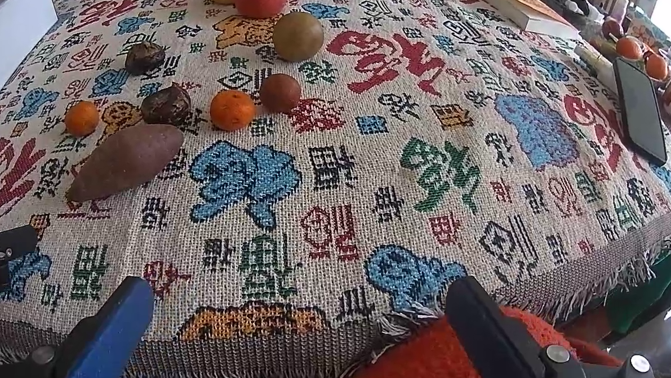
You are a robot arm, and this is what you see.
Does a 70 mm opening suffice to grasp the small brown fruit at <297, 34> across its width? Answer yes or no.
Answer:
yes
